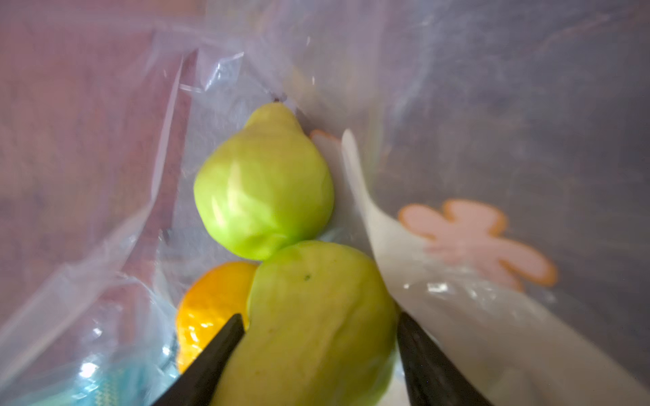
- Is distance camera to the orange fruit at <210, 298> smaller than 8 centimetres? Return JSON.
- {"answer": false}
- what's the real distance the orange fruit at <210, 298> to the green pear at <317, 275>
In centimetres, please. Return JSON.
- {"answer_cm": 7.1}
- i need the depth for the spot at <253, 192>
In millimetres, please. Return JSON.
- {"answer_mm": 107}
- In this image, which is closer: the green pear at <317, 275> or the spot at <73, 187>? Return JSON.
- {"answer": "green pear at <317, 275>"}
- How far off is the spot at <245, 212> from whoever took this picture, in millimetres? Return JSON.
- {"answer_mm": 109}
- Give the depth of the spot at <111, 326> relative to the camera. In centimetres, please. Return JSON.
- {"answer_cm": 47.9}
